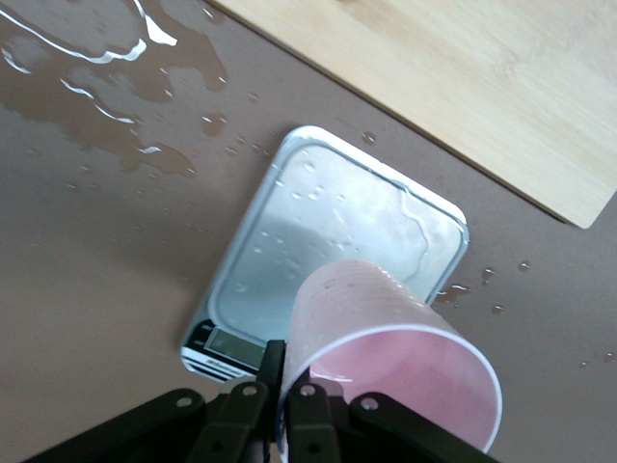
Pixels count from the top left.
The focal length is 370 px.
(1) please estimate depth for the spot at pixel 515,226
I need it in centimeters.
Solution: around 29.6 cm
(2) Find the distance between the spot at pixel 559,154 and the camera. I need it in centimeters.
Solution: around 27.2 cm
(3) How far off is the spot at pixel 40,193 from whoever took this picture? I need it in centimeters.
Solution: around 25.8 cm
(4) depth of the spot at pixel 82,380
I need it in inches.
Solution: around 11.8 in
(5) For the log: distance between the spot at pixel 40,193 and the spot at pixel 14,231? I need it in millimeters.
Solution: around 34 mm
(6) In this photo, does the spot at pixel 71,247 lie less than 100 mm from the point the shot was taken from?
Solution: no
